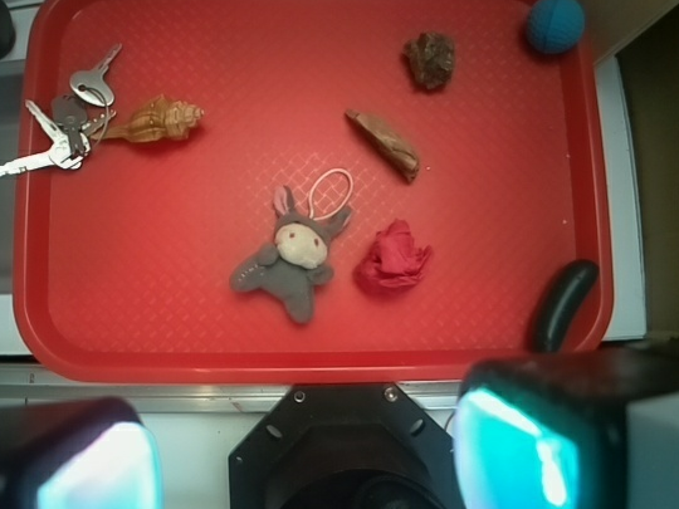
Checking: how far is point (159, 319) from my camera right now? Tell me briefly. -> The image puts point (159, 319) at a depth of 11 in.
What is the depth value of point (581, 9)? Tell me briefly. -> Point (581, 9) is at a depth of 12 in.
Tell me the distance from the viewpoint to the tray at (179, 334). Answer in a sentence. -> The tray at (179, 334) has a depth from the camera of 11 in.
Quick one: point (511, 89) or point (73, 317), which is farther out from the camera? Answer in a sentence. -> Of the pair point (73, 317) and point (511, 89), the one farther out is point (511, 89).
